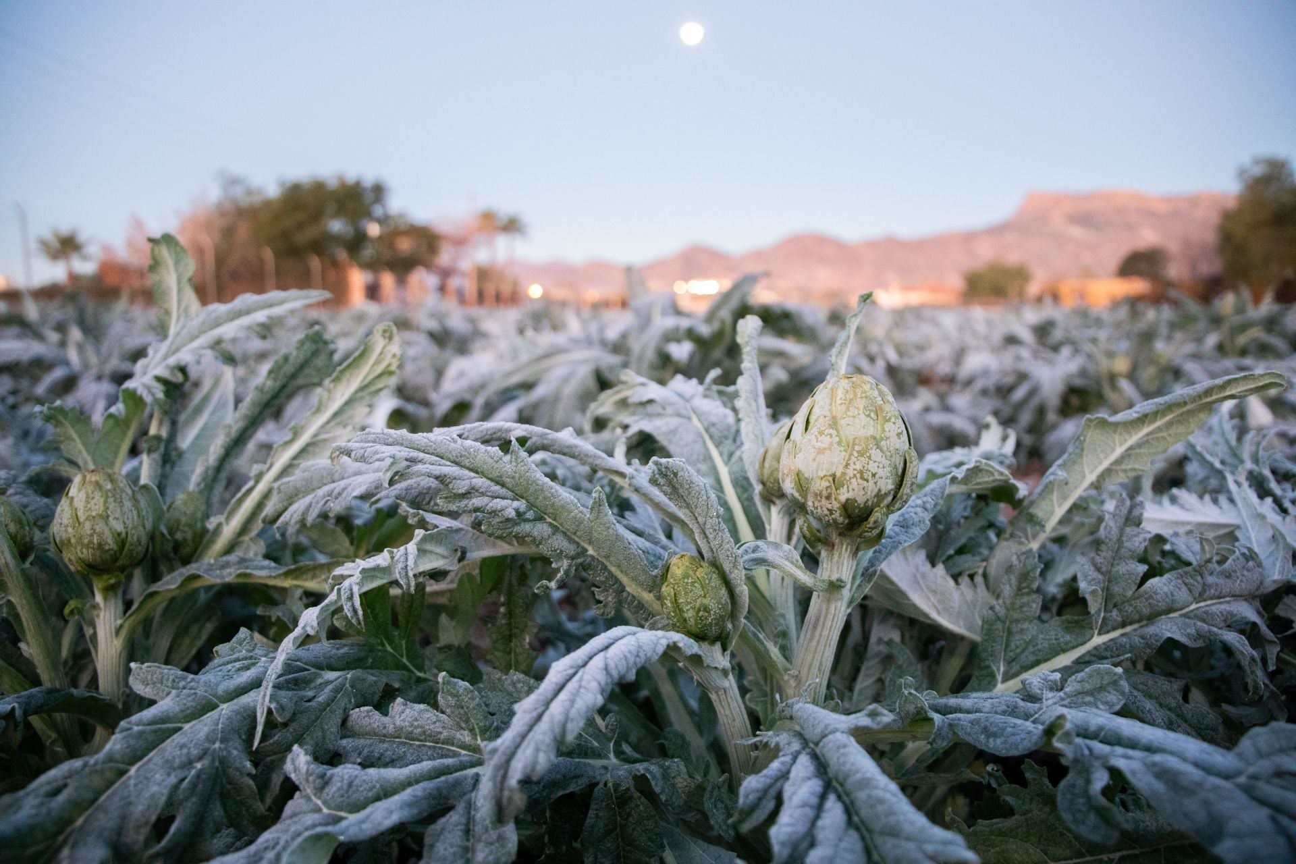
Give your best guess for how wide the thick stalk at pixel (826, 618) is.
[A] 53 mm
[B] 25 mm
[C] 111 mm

B

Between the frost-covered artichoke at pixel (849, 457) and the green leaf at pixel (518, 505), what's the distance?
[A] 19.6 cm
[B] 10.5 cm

A

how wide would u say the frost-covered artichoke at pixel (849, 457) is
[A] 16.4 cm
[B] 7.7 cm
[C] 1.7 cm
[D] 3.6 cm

B

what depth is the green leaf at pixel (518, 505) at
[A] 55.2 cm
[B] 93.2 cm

A

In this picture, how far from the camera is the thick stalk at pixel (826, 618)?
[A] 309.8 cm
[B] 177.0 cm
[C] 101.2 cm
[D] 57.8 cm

D

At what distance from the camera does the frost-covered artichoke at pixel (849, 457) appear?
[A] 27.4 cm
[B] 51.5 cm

B

